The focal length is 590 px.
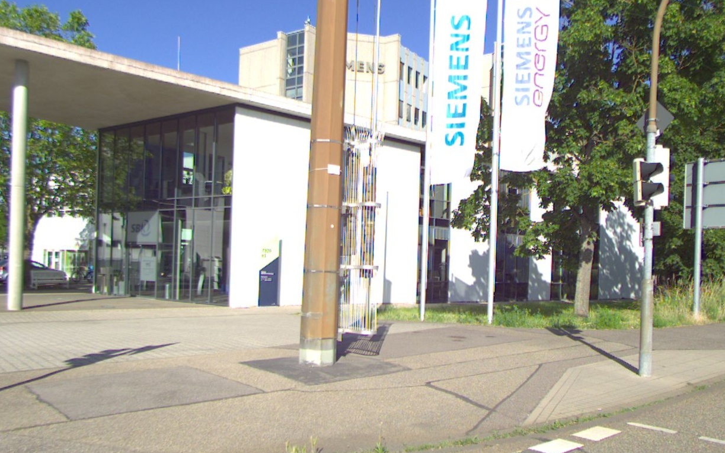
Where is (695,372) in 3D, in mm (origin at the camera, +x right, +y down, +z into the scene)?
(4771, 2015, 8250)

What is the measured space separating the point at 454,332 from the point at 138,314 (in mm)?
11202

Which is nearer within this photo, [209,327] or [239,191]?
[209,327]

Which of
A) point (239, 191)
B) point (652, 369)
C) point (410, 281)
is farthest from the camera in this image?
point (410, 281)

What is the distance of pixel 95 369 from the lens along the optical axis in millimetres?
7868

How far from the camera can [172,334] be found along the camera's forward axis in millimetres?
12315

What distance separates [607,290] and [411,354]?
118 feet

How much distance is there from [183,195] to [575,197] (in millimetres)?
15841

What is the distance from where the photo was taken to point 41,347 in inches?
405

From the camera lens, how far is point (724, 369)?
28.2 feet

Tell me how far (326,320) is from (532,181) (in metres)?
12.3

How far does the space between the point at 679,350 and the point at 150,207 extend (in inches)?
872

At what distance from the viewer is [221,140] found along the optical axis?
27359mm

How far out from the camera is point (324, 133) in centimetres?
845

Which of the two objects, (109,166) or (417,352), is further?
(109,166)

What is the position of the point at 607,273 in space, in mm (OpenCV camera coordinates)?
(17389, 3242, 41251)

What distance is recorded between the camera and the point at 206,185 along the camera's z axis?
26.1 meters

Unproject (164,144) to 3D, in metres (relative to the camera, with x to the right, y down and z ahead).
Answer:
(-9.97, -3.95, 30.07)

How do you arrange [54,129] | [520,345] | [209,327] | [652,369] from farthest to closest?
[54,129]
[209,327]
[520,345]
[652,369]

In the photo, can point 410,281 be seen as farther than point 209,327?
Yes

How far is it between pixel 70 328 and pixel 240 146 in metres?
11.1

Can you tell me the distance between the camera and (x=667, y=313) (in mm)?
16645

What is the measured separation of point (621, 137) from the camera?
50.6 ft
